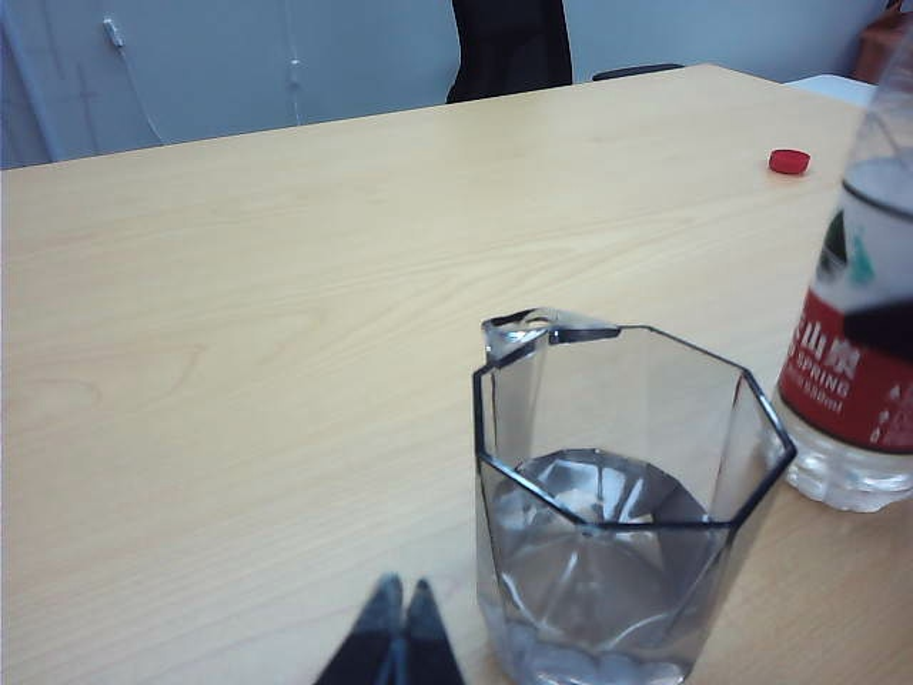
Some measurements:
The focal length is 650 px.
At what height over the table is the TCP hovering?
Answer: 13 cm
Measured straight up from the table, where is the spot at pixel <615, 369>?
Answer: 9 cm
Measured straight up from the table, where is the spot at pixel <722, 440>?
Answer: 8 cm
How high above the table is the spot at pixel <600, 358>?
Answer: 9 cm
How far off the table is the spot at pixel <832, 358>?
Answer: 7 cm
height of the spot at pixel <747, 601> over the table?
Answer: 0 cm
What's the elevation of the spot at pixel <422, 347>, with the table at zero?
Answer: 0 cm
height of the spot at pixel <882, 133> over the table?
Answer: 15 cm
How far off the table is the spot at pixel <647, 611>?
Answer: 6 cm
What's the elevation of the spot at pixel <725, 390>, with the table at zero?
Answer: 9 cm
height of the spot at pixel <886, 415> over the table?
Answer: 6 cm
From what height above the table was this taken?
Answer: 21 cm
